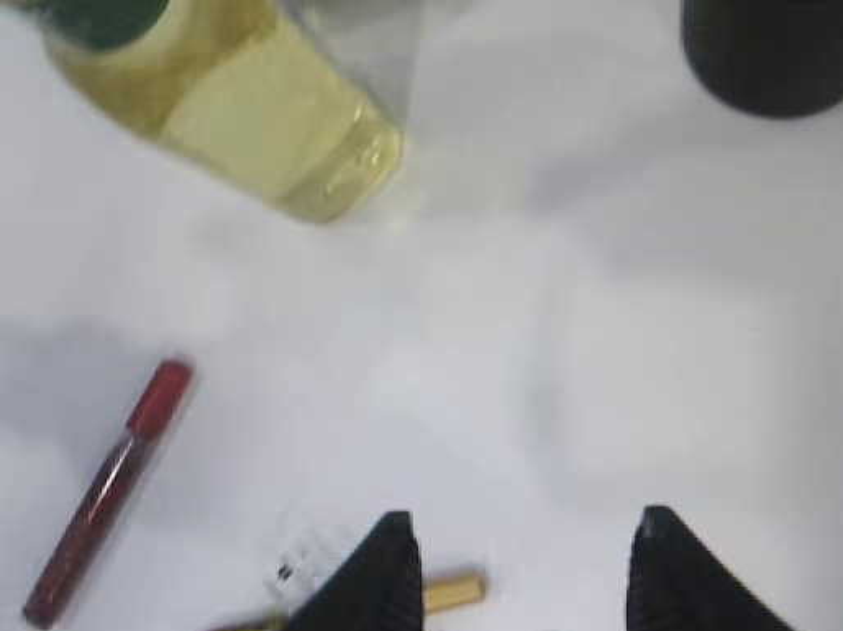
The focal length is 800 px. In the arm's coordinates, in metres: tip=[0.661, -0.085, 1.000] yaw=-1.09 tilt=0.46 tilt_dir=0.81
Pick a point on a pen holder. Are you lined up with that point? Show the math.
Pen holder: at (778, 58)
Going straight down, the gripper lands at: (589, 427)
Gap right in the image ≈ 0.065 m
Gap up in the image ≈ 0.127 m
Image right, in the arm's axes = (cos(yaw), sin(yaw)) = (cos(-1.09), sin(-1.09)) = (0.462, -0.887)
Image up, in the arm's axes = (-sin(yaw), cos(yaw)) = (0.887, 0.462)
Move = gap right × image right + gap up × image up = 0.065 × (0.462, -0.887) + 0.127 × (0.887, 0.462) = (0.143, 0.001) m
Goal = tip + move = (0.661, -0.085) + (0.143, 0.001) = (0.804, -0.084) m
Length of the move = √(0.143² + 0.001²) = 0.143 m
Lined up (within 0.02 m)? 0.143 ≥ 0.02, so no
